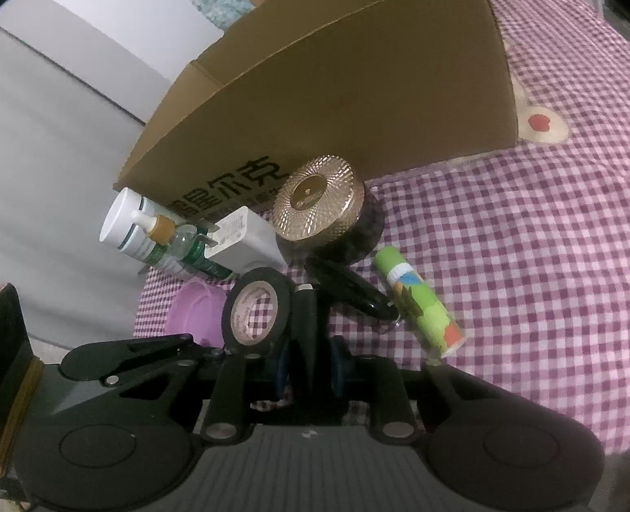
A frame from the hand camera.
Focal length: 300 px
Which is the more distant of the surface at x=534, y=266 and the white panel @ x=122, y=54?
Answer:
the white panel @ x=122, y=54
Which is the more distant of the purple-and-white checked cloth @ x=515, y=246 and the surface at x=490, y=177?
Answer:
the surface at x=490, y=177
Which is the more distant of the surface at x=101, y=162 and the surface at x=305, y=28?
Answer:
the surface at x=101, y=162
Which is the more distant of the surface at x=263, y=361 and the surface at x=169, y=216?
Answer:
the surface at x=169, y=216
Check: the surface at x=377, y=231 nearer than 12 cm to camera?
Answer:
no
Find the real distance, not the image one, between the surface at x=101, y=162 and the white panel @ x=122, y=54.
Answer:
42.9 cm
